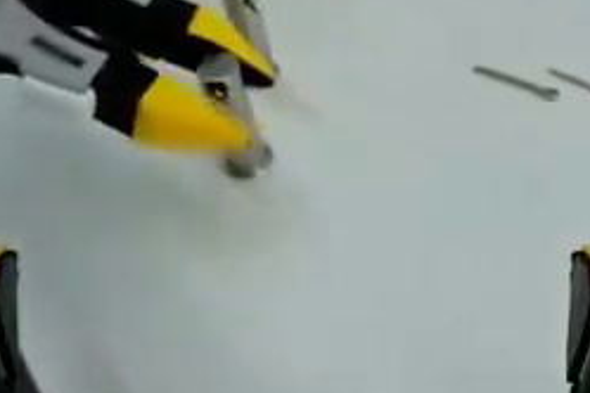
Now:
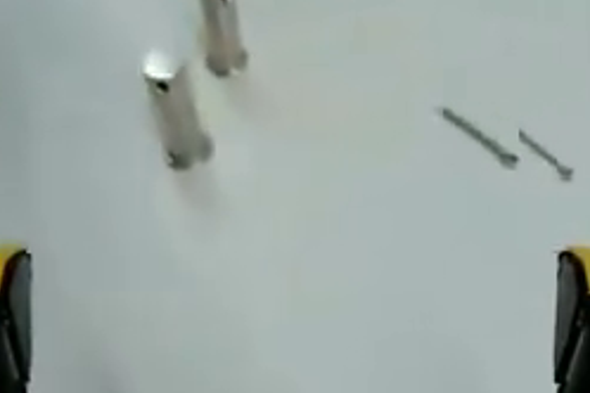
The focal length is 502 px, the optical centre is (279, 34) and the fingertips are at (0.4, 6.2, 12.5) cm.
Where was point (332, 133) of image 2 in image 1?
[380, 113]
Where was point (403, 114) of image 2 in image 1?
[440, 80]
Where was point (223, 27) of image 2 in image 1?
[255, 36]
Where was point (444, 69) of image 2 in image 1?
[463, 35]
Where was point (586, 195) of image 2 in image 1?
out of view
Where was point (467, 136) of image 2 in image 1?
[505, 84]
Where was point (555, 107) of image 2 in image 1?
[573, 43]
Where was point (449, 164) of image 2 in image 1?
[496, 112]
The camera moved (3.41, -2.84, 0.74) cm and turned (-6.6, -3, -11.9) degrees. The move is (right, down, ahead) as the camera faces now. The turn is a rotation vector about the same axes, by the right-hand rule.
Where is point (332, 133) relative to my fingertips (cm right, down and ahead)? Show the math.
Match in image 1: (380, 113)
Lens distortion: small
Corrected for the turn = (380, 113) rotated by (6.6, 3, 11.9) degrees = (393, 77)
Disparity in x = 393 - 332 = 61 px
Pixels from centre = 393 - 279 = 114 px
Depth = (focal length * move right - pixels from centre * move ahead) / disparity = (502 * 3.41 - 114 * 0.74) / 61 = (1711.82 - 84.36) / 61 = 1627.46 / 61 = 26.7 cm
Right of the camera ≈ 2.9 cm
Down from the camera ≈ 5.4 cm
From the fingertips = (right, down, depth) - fingertips = (2.9, 5.4, 26.7) - (0.4, 6.2, 12.5) = (2.5, -0.8, 14.2) cm
Is that point where the fingertips would close? no
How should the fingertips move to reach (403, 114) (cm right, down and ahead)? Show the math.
Match in image 1: (440, 80)
Lens distortion: small
Corrected for the turn = (440, 80) rotated by (6.6, 3, 11.9) degrees = (461, 58)
Disparity in x = 461 - 403 = 58 px
Pixels from centre = 461 - 279 = 182 px
Depth = (focal length * move right - pixels from centre * move ahead) / disparity = (502 * 3.41 - 182 * 0.74) / 58 = (1711.82 - 134.68) / 58 = 1577.14 / 58 = 27.2 cm
Right of the camera ≈ 6.9 cm
Down from the camera ≈ 4.5 cm
From the fingertips = (right, down, depth) - fingertips = (6.9, 4.5, 27.2) - (0.4, 6.2, 12.5) = (6.5, -1.7, 14.7) cm
Is that point where the fingertips would close? no
